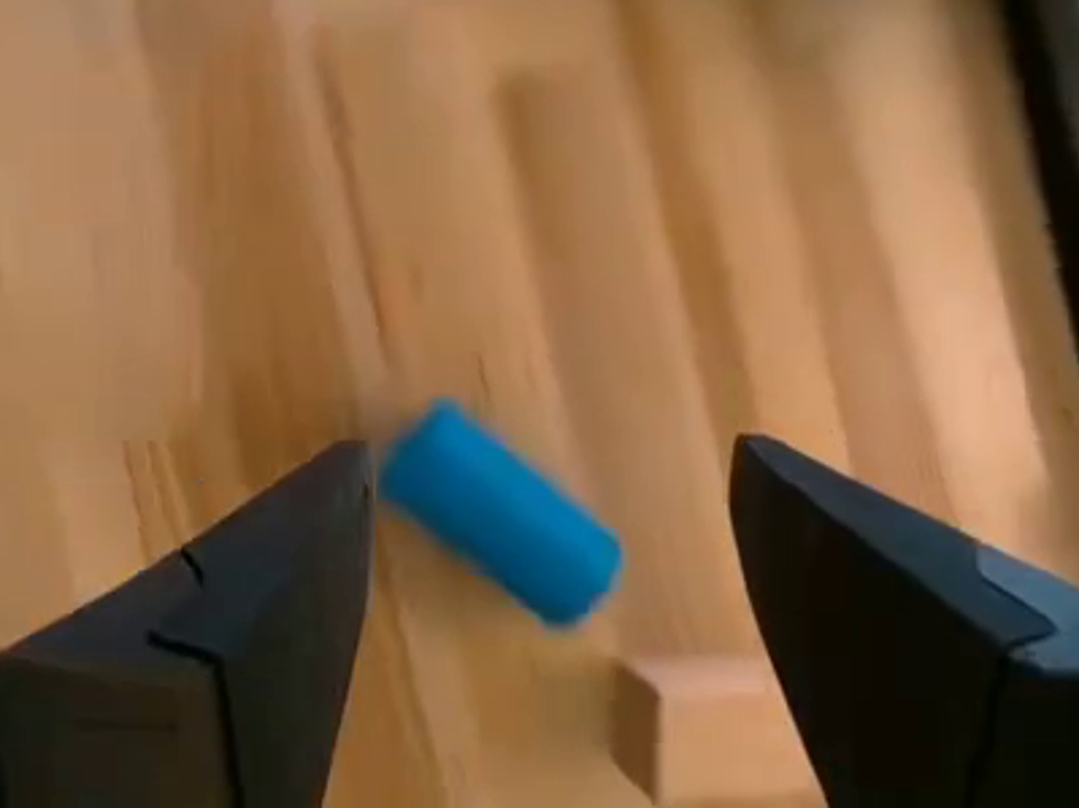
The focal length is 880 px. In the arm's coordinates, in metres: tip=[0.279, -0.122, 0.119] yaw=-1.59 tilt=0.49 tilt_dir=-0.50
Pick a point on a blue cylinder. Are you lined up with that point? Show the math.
Blue cylinder: at (458, 482)
Spot straight below the gripper: (407, 430)
Gap right in the picture ~ 0.012 m
Gap up in the picture ~ -0.013 m
Picture right, in the arm's axes = (cos(yaw), sin(yaw)) = (cos(-1.59), sin(-1.59)) = (-0.019, -1.000)
Picture up, in the arm's axes = (-sin(yaw), cos(yaw)) = (1.000, -0.019)
Move = gap right * picture right + gap up * picture up = 0.012 * (-0.019, -1.000) + (-0.013) * (1.000, -0.019) = (-0.013, -0.012) m
New position = tip + move = (0.279, -0.122) + (-0.013, -0.012) = (0.266, -0.134) m
Length of the move = sqrt((-0.013)**2 + (-0.012)**2) = 0.018 m
Lined up (within 0.02 m)? 0.018 < 0.02, so yes
